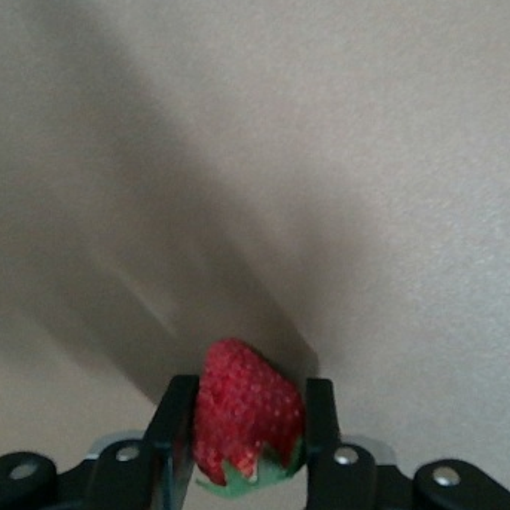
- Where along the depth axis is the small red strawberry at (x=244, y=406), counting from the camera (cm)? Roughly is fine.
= 14
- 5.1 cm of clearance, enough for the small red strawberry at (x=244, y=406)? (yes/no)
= yes
